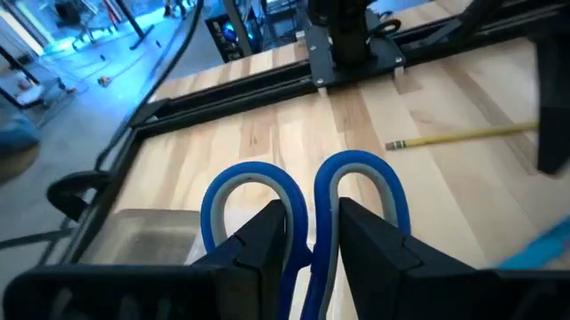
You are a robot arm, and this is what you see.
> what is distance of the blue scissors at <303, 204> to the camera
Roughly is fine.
4 in
